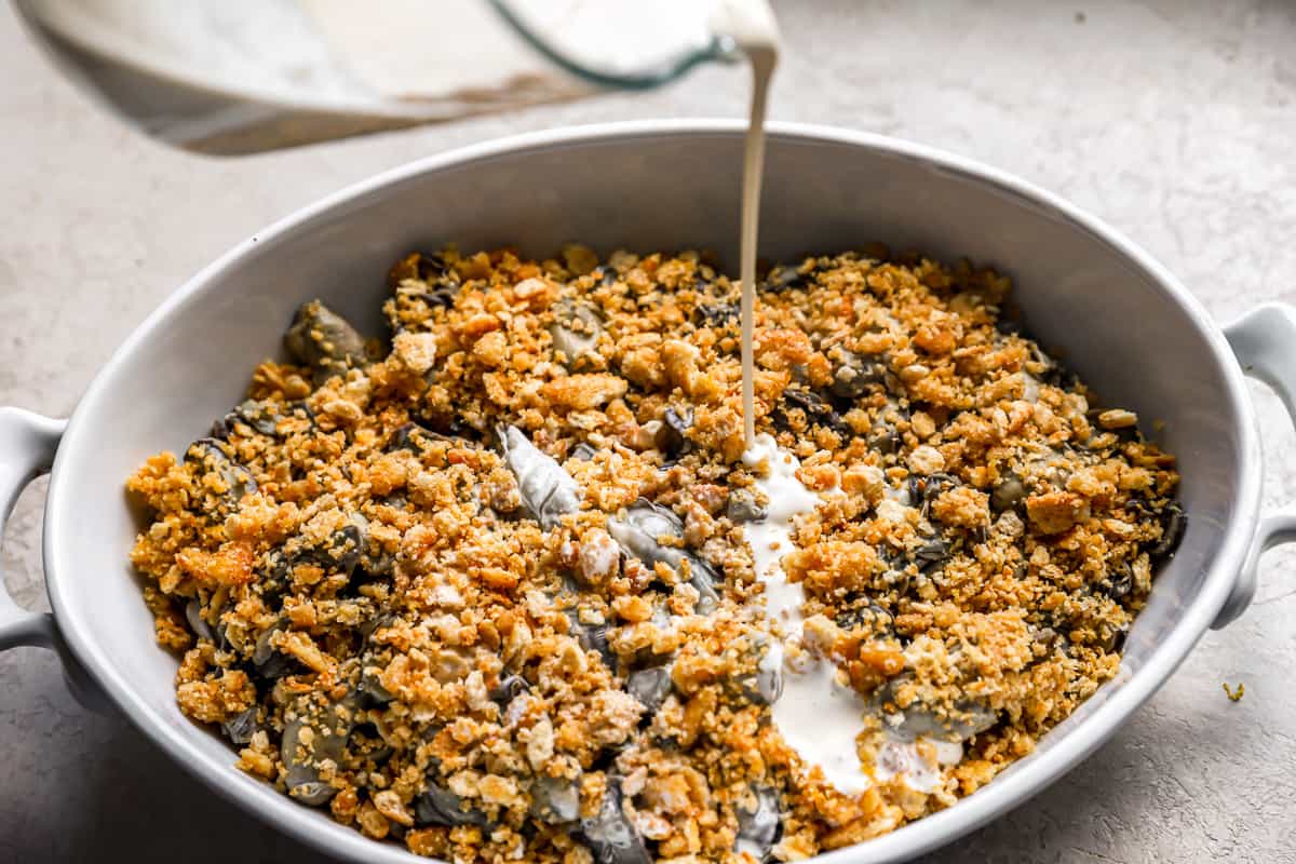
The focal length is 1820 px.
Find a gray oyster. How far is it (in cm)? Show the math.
Pixel: (539, 480)
Edges: (504, 429), (563, 514)
Size in the image = sqrt((563 - 504)**2 + (514 - 429)**2) = 103 px
Real size ~ 2.4 cm
Distance = focal length * real size / size in the image = 1820 * 2.4 / 103 = 42.4 cm
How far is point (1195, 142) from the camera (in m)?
0.56
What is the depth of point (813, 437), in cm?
43.5
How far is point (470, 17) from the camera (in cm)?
33.1
